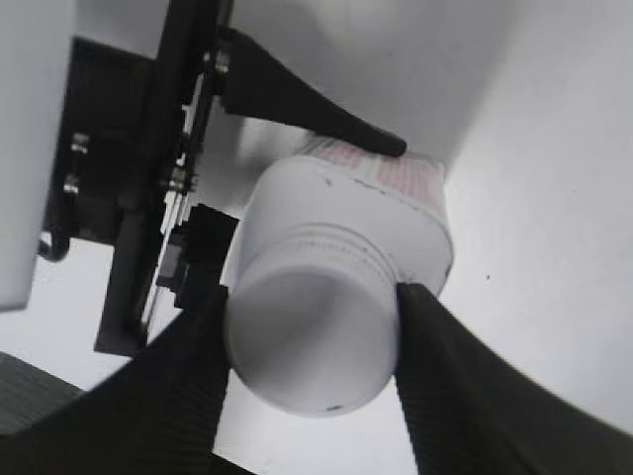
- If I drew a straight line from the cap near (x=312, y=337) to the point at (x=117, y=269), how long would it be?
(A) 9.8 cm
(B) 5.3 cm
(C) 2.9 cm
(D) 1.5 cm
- (A) 9.8 cm
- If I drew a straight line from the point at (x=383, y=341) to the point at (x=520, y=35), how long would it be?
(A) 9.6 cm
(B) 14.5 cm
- (B) 14.5 cm
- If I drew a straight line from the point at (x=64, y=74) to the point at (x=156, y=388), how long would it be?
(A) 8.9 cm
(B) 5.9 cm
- (B) 5.9 cm
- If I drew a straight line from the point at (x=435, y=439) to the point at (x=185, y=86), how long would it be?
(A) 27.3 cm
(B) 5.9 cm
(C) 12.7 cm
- (C) 12.7 cm
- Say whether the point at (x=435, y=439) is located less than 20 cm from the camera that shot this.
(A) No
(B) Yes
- (B) Yes
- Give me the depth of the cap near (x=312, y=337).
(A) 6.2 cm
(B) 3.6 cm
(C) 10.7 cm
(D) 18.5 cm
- (C) 10.7 cm
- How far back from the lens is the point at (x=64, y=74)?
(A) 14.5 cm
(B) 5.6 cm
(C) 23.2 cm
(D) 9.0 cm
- (D) 9.0 cm
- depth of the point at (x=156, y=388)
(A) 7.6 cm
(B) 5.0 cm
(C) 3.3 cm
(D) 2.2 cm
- (A) 7.6 cm
